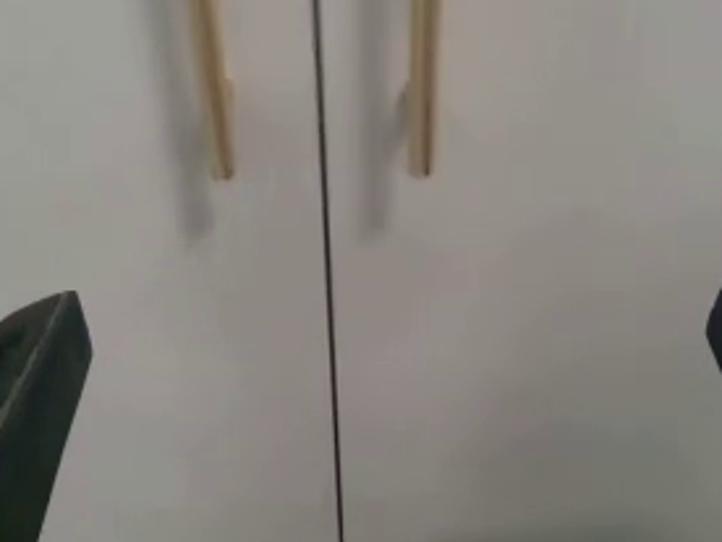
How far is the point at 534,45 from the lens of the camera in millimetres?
340

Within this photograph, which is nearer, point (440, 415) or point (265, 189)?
point (265, 189)

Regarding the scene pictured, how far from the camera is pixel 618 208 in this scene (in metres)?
0.387

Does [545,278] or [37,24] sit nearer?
[37,24]

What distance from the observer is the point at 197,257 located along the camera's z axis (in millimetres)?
397

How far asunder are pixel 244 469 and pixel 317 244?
16.7cm

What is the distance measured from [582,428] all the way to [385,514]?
0.442 ft

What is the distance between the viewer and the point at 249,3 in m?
0.326

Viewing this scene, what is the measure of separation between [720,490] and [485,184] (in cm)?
27.8

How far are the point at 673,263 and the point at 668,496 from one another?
0.185 metres

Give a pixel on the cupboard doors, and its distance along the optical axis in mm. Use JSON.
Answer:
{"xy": [605, 449], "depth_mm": 488}

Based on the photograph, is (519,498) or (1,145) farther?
(519,498)

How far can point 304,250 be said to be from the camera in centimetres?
39.6

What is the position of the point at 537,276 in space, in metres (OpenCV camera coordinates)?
(0.084, 0.003, 0.410)

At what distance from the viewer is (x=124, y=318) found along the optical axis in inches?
16.39

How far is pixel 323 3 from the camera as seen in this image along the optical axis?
1.073 ft

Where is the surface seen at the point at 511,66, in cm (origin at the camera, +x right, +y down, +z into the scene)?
(5.9, -8.0, 34.5)

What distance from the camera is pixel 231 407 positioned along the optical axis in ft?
1.501
